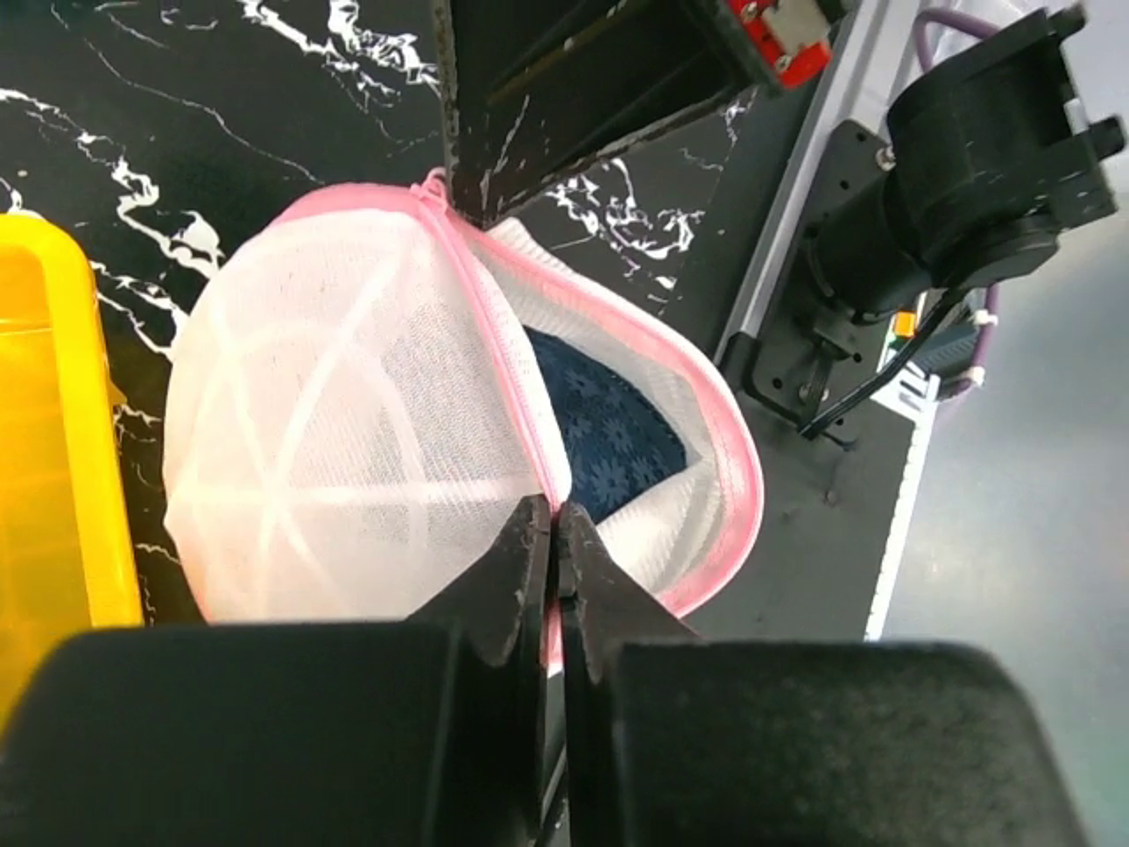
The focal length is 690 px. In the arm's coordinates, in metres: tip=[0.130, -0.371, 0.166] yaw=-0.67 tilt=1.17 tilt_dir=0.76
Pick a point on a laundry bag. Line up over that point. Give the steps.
Laundry bag: at (394, 371)
Spot straight below the gripper: (446, 569)
Error right in the picture ≈ -0.036 m
Error up in the picture ≈ 0.034 m
Picture right, in the arm's axes = (cos(yaw), sin(yaw)) = (cos(-0.67), sin(-0.67)) = (0.784, -0.621)
Picture up, in the arm's axes = (-sin(yaw), cos(yaw)) = (0.621, 0.784)
Move = error right · picture right + error up · picture up = -0.036 · (0.784, -0.621) + 0.034 · (0.621, 0.784) = (-0.007, 0.049) m
Target = tip + move = (0.130, -0.371) + (-0.007, 0.049) = (0.123, -0.322) m
Length of the move = √((-0.007)² + 0.049²) = 0.049 m
Lined up before the move (within 0.02 m)? 0.049 ≥ 0.02, so no
